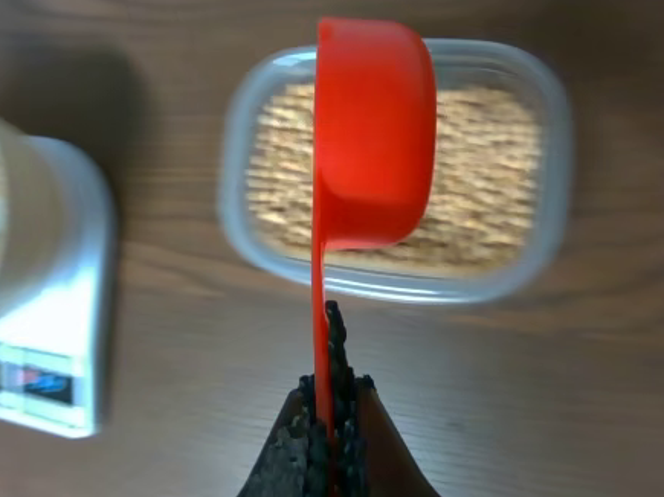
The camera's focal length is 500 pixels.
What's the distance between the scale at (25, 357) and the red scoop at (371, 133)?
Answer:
37.4 cm
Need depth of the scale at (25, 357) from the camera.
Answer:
37.1 cm
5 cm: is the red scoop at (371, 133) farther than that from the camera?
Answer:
Yep
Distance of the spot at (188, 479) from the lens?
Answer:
33.9 cm
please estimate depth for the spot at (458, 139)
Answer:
24.6 cm
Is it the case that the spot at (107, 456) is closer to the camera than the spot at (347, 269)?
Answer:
Nope
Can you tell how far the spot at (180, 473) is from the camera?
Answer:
34.1 cm
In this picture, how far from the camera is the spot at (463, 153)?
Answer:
24.5 cm
